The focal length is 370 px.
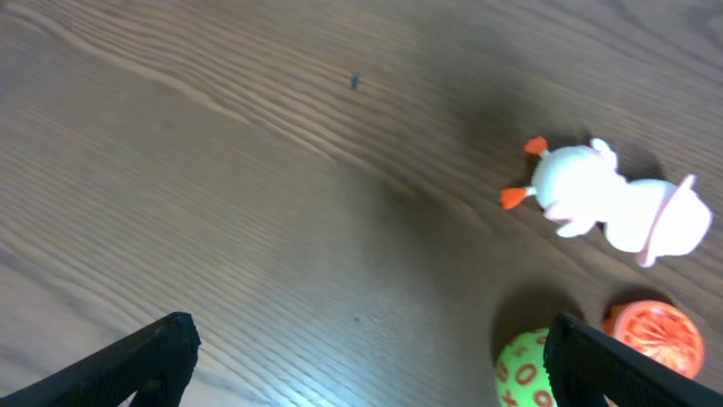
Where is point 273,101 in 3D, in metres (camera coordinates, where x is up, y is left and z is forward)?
(0.089, 0.079, 0.319)

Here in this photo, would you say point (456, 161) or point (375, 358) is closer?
point (375, 358)

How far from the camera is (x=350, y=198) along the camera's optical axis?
0.294 metres

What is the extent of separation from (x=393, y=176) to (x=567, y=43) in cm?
19.3

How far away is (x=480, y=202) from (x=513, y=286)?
0.067 meters

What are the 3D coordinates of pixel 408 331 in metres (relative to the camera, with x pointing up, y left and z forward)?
(-0.093, -0.032, 0.267)

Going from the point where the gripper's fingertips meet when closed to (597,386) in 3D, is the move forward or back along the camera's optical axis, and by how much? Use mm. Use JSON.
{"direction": "back", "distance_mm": 24}

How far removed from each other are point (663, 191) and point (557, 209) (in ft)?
0.208

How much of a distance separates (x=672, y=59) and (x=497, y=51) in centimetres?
14.4

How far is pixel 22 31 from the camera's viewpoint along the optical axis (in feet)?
1.162

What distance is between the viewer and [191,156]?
1.021 feet

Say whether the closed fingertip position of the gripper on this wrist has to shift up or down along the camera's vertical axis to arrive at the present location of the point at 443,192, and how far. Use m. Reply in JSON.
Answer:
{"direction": "up", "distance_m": 0.043}

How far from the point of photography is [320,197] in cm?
29.5

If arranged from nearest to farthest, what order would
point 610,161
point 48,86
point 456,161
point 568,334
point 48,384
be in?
point 48,384 → point 568,334 → point 610,161 → point 456,161 → point 48,86

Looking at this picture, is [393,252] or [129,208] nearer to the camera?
[393,252]

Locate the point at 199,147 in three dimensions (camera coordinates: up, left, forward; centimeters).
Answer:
(4.8, 14.1, 31.3)

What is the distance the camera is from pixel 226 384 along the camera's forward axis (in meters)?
0.266

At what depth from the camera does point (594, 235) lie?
27.5 cm

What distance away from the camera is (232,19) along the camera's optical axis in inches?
13.48

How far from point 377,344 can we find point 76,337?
0.233 metres

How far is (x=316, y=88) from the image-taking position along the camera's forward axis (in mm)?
319

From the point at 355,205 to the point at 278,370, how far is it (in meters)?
0.135

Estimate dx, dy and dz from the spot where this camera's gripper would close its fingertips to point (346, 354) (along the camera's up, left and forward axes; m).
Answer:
(-0.075, 0.012, 0.170)

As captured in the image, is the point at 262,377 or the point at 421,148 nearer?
the point at 262,377

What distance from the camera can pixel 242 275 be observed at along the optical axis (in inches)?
11.19

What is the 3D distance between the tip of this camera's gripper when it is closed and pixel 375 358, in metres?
0.186

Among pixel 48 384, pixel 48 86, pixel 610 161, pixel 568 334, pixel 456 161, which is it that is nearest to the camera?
pixel 48 384
